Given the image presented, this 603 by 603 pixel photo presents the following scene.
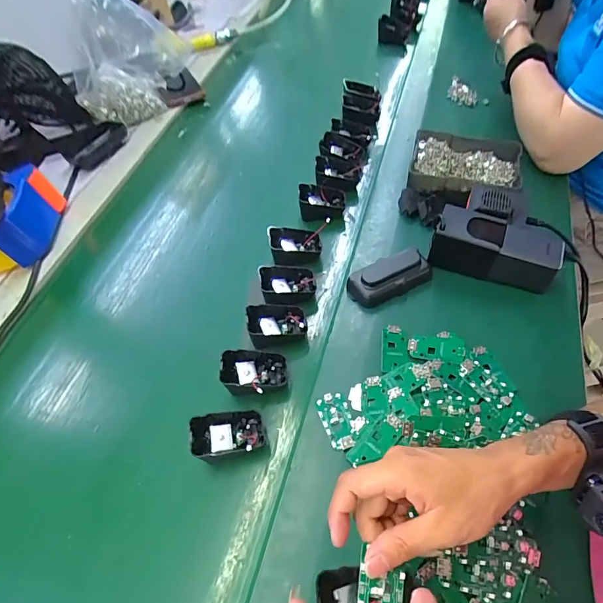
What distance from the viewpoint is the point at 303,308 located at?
51.1 centimetres

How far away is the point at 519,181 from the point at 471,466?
49.3 cm

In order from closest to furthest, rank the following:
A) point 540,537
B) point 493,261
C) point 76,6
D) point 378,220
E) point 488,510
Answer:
point 488,510 < point 540,537 < point 493,261 < point 378,220 < point 76,6

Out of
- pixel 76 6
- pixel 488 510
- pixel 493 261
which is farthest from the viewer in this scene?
pixel 76 6

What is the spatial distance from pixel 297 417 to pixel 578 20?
82.0 centimetres

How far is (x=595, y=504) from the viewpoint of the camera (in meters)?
0.246

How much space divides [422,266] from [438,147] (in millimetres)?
247

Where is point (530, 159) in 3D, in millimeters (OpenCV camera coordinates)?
(368, -221, 635)

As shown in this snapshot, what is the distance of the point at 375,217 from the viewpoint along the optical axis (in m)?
0.604

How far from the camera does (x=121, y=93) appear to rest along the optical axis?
2.701 ft

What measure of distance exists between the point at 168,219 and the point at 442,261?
0.408 m

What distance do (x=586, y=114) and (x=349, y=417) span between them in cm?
56.6

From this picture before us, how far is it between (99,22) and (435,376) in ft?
2.540

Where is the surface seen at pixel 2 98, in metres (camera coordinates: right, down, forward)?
(-0.497, -0.334, 0.833)

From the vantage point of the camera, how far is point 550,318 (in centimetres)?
47.5

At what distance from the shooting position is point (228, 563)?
0.347 meters

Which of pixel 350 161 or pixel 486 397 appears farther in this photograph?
pixel 350 161

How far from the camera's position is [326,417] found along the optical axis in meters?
0.413

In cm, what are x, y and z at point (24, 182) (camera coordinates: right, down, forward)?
(-36.6, -15.2, 63.8)

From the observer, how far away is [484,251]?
482 millimetres

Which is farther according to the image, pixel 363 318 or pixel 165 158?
pixel 165 158

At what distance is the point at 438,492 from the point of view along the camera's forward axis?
23.5cm
